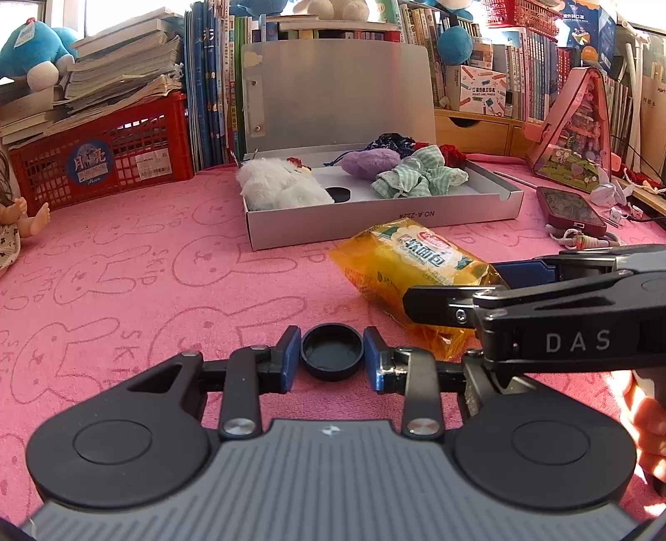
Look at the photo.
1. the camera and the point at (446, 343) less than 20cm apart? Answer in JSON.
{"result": true}
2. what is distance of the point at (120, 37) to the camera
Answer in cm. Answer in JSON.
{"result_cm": 28.9}
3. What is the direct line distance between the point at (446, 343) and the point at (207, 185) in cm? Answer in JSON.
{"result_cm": 38.9}
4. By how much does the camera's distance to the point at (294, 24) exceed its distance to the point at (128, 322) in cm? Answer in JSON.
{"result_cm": 21.5}
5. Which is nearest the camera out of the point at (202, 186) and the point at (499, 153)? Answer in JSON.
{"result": "point at (202, 186)"}
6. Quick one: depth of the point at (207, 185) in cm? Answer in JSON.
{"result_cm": 41.5}
